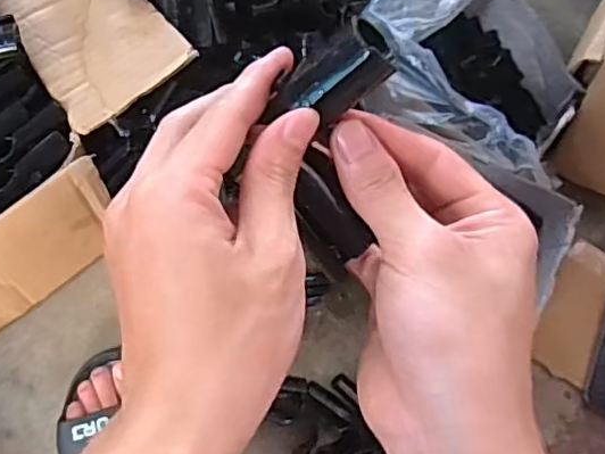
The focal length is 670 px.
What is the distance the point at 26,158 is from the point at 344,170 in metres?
0.389

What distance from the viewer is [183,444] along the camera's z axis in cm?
22.0

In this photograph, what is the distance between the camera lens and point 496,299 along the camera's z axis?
0.257 metres

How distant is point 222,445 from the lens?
224 mm

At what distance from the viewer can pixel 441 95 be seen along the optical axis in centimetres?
64.8

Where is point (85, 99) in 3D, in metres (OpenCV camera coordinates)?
(-0.201, -0.118, 0.590)

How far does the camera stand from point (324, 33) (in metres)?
0.671

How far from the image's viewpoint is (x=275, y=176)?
0.256 meters

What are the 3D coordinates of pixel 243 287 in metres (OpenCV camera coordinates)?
(-0.021, 0.020, 0.233)

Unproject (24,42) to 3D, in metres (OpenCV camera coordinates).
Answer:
(-0.256, -0.169, 0.575)

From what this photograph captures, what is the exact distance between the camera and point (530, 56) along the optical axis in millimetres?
768

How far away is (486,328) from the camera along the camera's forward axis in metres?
0.252

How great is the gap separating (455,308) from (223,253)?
0.275ft

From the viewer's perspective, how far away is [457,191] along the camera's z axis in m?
0.285
